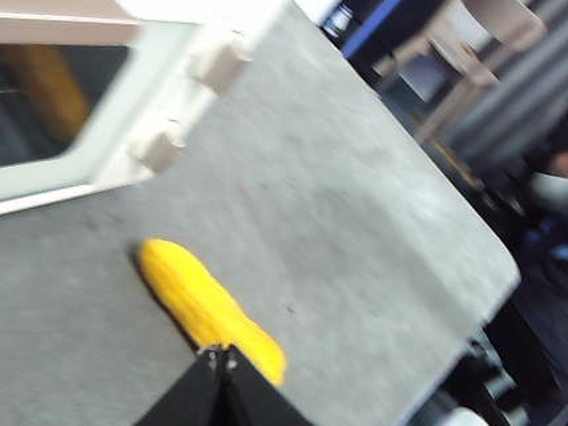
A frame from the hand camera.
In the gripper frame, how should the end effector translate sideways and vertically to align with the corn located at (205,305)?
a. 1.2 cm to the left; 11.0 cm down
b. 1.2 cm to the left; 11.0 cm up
a. 1.2 cm to the left; 11.0 cm down
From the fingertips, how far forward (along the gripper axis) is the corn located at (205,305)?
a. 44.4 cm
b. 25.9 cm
b. 25.9 cm
